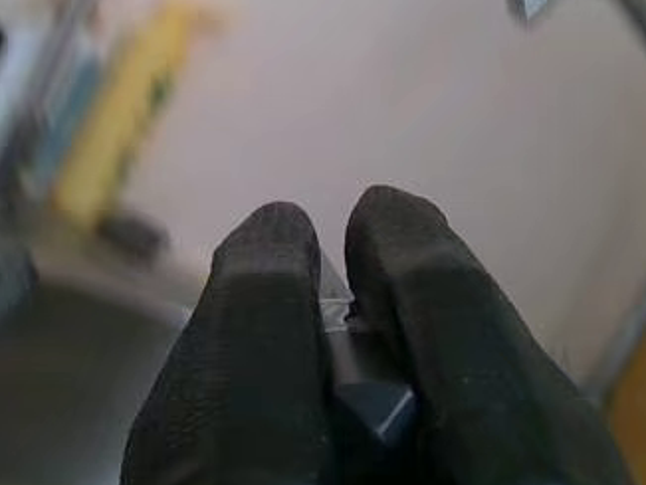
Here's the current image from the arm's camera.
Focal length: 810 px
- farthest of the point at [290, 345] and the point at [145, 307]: the point at [145, 307]
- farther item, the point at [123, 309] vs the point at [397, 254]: the point at [123, 309]
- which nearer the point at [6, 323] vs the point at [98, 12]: the point at [6, 323]
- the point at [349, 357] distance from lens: 70 mm
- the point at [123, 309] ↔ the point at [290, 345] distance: 474 mm
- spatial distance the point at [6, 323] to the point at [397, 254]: 436 mm
